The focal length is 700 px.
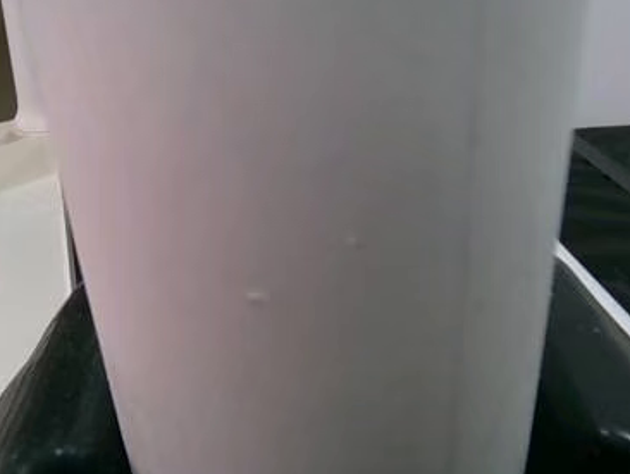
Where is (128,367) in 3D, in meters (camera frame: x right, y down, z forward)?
(-0.015, 0.011, 0.055)

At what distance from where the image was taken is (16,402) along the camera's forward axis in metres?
0.060

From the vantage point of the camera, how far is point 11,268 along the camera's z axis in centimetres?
34.8

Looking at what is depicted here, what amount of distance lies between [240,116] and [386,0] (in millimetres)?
14

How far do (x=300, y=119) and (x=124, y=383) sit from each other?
2.6cm

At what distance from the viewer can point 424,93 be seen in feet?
0.178

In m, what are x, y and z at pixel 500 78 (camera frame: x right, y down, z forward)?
(0.015, -0.013, 0.056)

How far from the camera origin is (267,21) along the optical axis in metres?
0.051

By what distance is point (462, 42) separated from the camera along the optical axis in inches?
2.11

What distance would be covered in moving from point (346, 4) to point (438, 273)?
0.077ft

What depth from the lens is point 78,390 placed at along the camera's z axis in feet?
0.194

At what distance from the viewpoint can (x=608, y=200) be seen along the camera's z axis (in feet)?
1.817

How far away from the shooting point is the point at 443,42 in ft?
0.174

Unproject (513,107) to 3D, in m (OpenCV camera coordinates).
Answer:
(0.016, -0.011, 0.057)

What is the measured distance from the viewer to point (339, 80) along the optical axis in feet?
0.174
